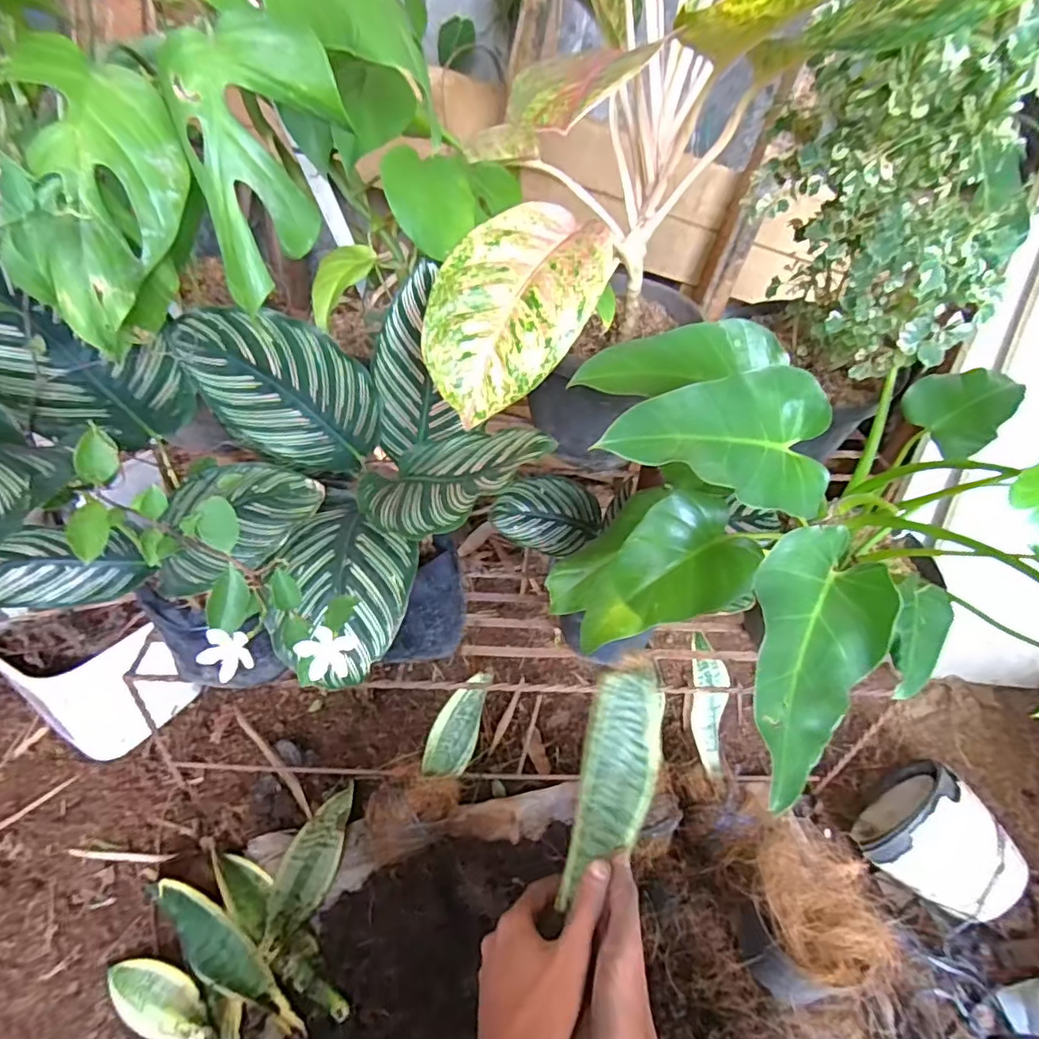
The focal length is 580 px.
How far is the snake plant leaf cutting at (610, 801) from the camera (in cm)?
47.4
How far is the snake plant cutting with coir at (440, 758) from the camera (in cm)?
81.7
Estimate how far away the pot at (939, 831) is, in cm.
82.9
